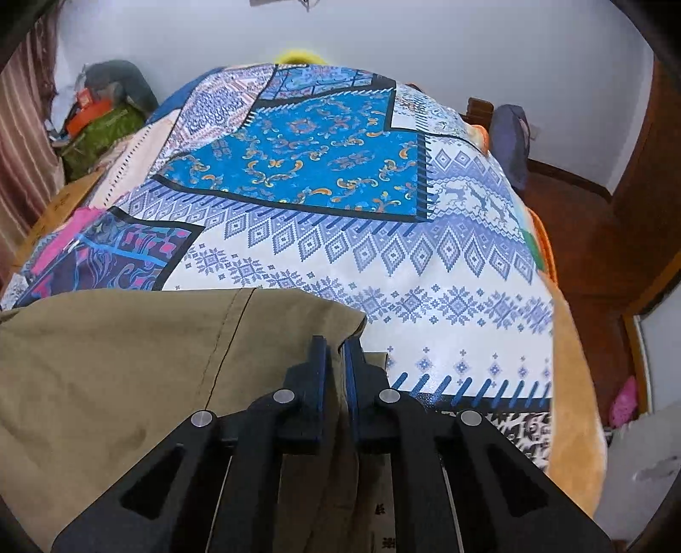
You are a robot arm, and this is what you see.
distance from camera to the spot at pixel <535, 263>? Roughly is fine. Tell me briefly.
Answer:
Somewhere near 0.14 m.
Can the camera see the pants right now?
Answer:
Yes.
